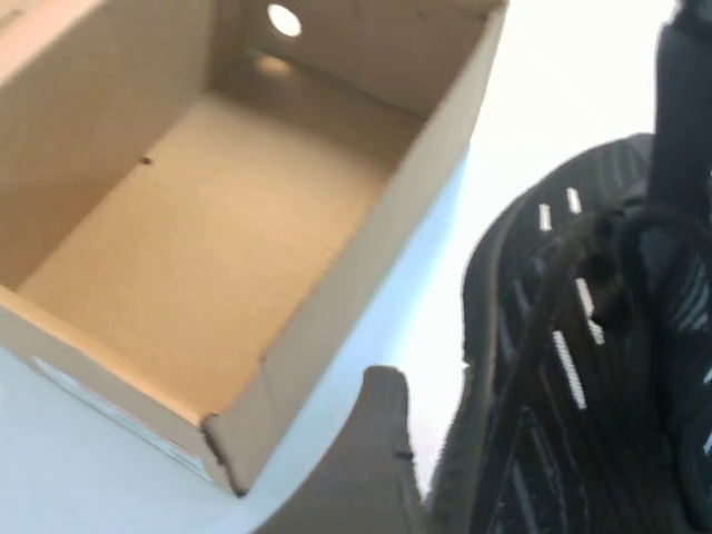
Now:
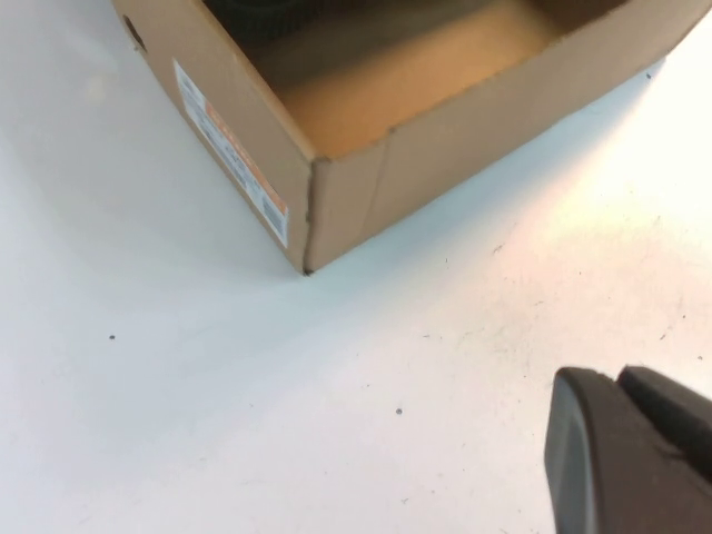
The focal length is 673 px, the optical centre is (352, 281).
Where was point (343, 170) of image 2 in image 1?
[230, 415]
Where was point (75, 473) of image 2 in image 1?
out of view
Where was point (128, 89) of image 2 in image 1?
[2, 389]
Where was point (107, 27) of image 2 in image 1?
out of view
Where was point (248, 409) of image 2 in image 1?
out of view
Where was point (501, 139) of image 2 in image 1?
[366, 290]
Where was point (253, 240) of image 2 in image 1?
[178, 484]
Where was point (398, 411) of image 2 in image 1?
out of view
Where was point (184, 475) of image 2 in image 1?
out of view
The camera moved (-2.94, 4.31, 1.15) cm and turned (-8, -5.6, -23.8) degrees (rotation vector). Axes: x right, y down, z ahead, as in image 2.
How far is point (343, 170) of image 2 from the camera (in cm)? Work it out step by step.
Match in image 1: (230, 415)
Lens distortion: small
Without the rotation = (230, 415) rotated by (8, 5.6, 23.8) degrees = (273, 275)
Shift in y = 275 - 170 = 105 px
Pixels from centre = 275 - 281 = -6 px
Depth = (focal length * move down - pixels from centre * move ahead) / shift = (673 * 4.31 - (-6) * 1.15) / 105 = (2900.63 - (-6.9)) / 105 = 2907.53 / 105 = 27.7 cm
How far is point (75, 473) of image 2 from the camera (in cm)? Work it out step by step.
Match in image 1: out of view, so can't triangulate
Estimated depth ~ 32.9 cm
